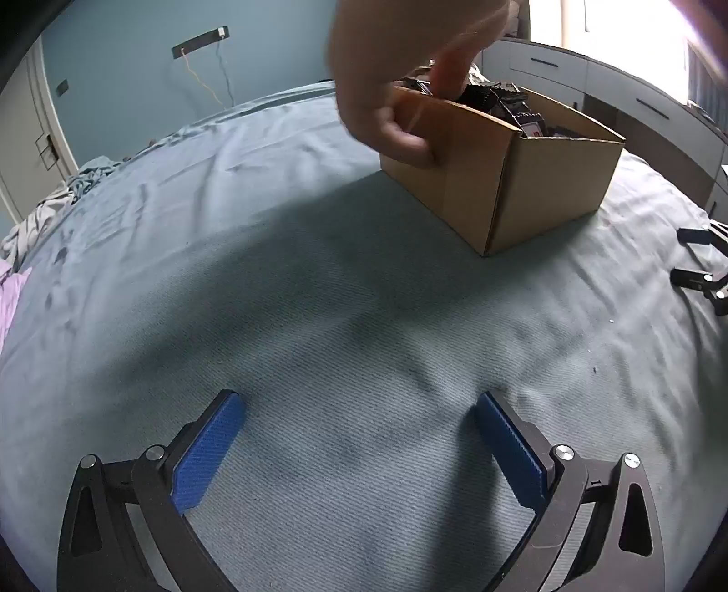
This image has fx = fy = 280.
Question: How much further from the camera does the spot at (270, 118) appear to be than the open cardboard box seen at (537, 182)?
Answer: 11.2 in

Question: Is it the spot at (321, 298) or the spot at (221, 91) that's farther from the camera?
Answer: the spot at (221, 91)

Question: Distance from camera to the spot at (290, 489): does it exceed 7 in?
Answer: no

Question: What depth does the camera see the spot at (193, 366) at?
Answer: 4.4 in

